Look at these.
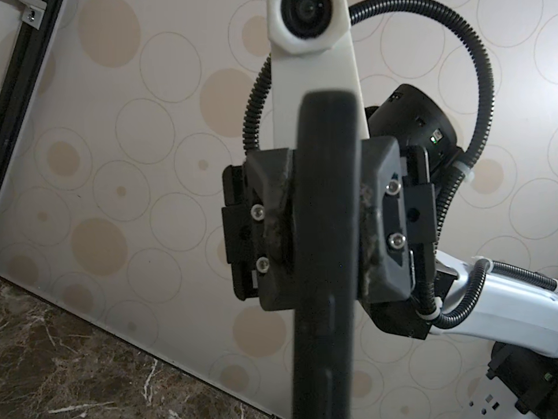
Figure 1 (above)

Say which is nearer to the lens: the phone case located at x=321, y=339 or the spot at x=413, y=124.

phone case located at x=321, y=339

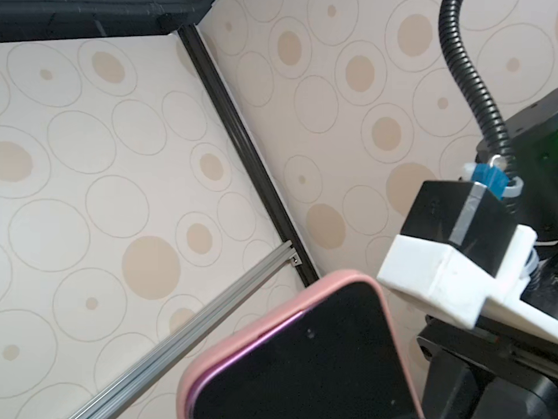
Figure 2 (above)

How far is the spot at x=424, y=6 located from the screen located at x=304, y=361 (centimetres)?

63.9

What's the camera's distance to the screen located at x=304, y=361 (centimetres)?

12.4

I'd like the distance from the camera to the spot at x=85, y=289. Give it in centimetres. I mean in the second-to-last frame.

77.2

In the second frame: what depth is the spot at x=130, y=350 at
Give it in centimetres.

63.8

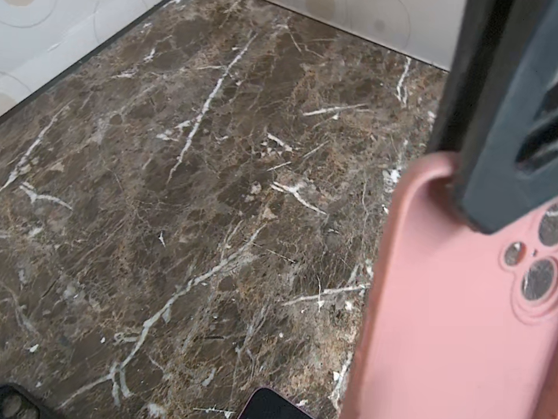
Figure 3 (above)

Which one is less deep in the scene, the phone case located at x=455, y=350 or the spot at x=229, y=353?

phone case located at x=455, y=350

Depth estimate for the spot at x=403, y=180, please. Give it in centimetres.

9.8

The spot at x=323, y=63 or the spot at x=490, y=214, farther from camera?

spot at x=323, y=63

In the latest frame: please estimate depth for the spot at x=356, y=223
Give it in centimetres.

40.6

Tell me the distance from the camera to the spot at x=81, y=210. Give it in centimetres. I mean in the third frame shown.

42.8

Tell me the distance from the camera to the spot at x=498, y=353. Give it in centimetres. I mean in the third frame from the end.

41.6

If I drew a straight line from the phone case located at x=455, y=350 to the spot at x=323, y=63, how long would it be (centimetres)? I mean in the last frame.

49.5

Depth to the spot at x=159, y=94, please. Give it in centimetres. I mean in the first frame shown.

69.5

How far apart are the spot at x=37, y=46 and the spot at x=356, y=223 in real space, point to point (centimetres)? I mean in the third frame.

47.2

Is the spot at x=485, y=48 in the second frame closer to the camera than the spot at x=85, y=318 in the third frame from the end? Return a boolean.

True

